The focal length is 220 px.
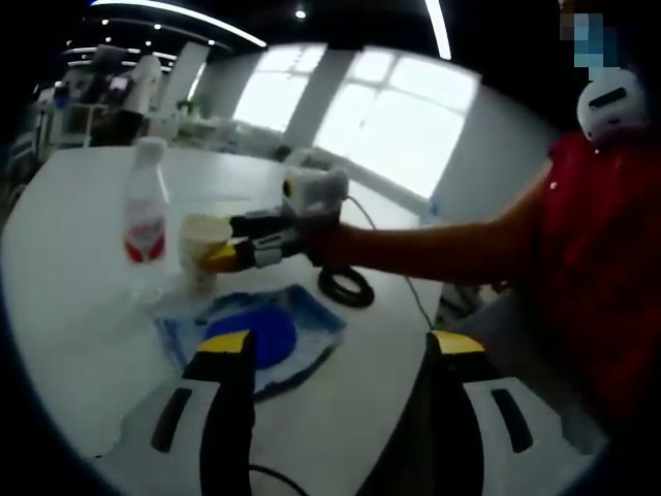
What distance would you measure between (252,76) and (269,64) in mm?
461

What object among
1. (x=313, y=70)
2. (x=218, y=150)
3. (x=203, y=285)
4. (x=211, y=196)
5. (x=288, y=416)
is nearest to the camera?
(x=288, y=416)

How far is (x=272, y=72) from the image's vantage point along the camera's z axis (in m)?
3.053

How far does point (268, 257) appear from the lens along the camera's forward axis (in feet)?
0.775

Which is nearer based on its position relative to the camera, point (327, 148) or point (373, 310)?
point (373, 310)

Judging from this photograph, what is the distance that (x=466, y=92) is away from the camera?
1799mm

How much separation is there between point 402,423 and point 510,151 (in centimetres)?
263.9

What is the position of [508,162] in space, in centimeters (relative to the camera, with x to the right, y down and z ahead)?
(183.3, -86.3, 173.3)

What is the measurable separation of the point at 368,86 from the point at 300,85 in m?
1.217

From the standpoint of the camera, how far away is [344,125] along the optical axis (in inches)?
104.36

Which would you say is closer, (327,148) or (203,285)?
(203,285)

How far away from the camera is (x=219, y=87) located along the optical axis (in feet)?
12.156

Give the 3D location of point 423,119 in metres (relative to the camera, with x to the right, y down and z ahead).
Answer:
(0.988, -1.439, 2.140)

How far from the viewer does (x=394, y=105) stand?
2.278 meters

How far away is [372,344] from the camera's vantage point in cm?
28.8

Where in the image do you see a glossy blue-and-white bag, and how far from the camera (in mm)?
(275, 335), 222 mm

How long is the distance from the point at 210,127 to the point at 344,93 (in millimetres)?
1958

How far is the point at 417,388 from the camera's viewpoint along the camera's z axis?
23.3cm
